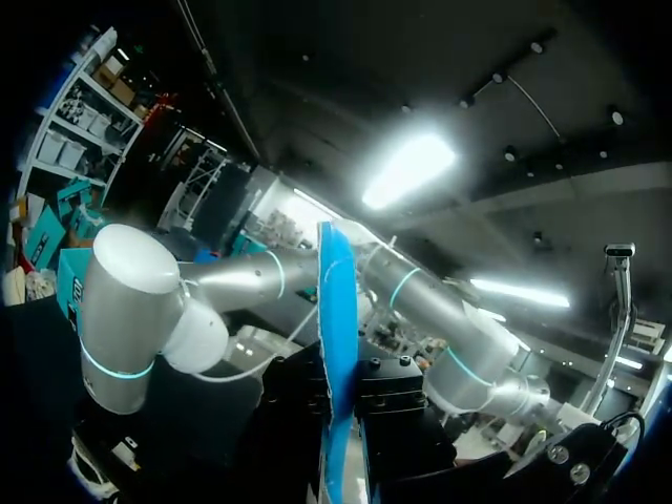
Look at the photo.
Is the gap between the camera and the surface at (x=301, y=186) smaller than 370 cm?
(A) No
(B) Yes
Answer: A
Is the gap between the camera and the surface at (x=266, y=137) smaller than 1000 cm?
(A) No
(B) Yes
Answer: B
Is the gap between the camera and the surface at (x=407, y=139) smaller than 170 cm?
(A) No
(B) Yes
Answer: A
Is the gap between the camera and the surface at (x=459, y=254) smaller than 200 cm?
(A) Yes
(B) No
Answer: B
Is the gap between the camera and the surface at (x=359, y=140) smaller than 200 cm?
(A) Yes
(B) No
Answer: B
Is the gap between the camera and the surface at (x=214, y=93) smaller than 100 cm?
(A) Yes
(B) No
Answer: B
